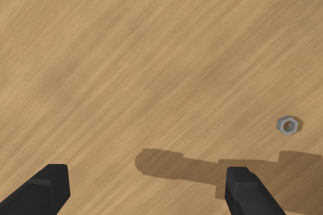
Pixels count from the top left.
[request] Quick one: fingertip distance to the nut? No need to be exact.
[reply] roughly 9cm
